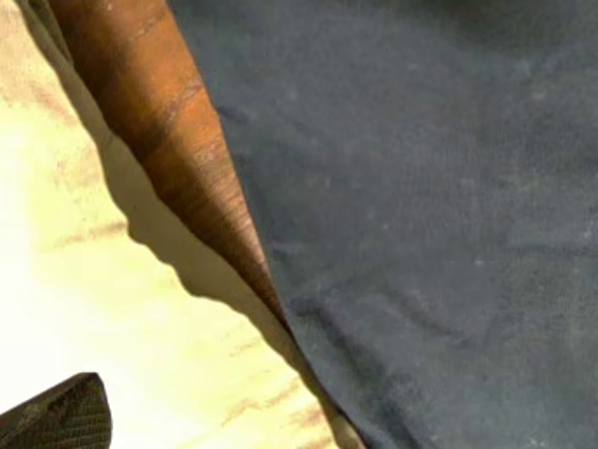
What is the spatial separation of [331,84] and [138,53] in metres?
0.07

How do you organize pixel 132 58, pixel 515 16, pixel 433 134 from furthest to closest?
pixel 132 58
pixel 433 134
pixel 515 16

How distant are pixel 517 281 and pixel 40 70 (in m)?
0.18

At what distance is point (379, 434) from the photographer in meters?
0.23

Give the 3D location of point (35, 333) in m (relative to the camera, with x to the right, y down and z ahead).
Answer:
(-0.101, 0.042, 0.238)

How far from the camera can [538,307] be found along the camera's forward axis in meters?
0.19

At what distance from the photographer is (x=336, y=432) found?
23.0 centimetres

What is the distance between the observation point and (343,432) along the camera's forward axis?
0.751 ft

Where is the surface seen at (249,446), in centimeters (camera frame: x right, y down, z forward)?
(-1.9, 9.1, 23.8)

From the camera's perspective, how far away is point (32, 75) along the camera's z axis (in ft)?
0.68

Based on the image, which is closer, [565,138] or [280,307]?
[565,138]

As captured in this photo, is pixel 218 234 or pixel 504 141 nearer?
pixel 504 141

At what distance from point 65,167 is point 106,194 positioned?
17 millimetres

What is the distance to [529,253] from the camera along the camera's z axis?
0.18 metres

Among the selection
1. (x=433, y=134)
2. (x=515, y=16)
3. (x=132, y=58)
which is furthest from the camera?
(x=132, y=58)

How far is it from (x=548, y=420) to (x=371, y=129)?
0.426 feet

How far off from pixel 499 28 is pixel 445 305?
9.8cm

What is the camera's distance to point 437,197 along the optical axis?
0.617ft

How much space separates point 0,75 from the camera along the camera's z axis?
8.32 inches

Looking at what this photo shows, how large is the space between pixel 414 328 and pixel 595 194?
0.08 metres

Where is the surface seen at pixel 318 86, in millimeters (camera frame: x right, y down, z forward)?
(7, -46, 186)

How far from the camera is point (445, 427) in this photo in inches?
8.64
